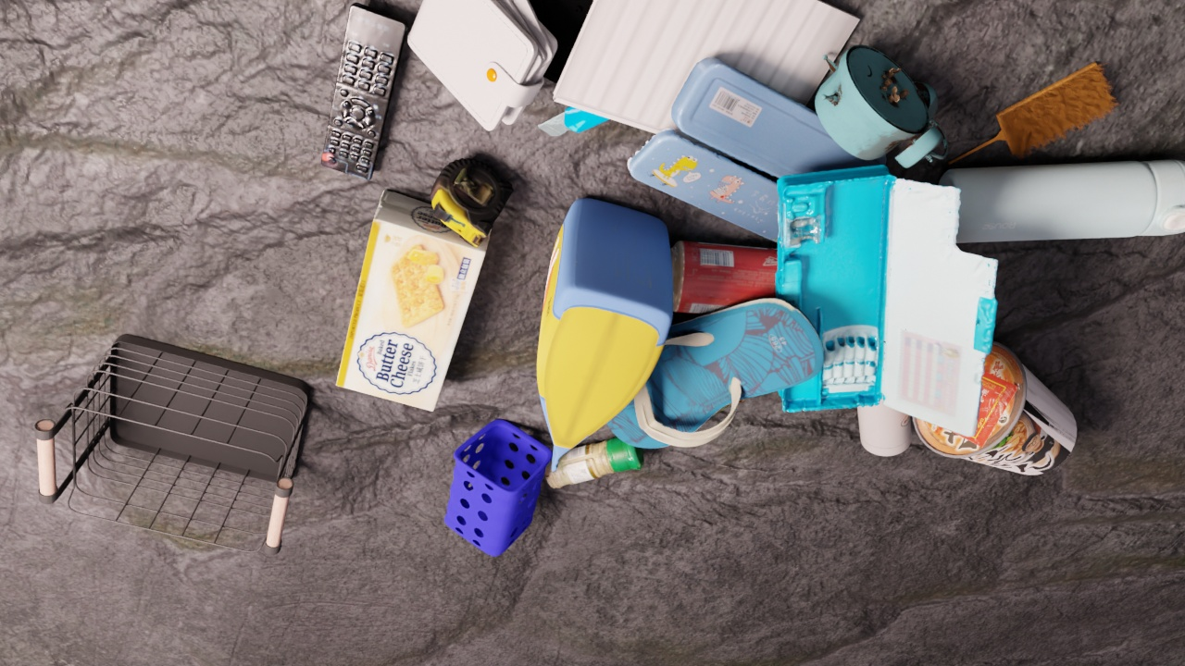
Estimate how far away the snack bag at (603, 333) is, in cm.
78.1
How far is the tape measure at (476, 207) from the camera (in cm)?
74.5
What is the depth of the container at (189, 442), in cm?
89.8
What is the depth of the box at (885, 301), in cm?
72.5
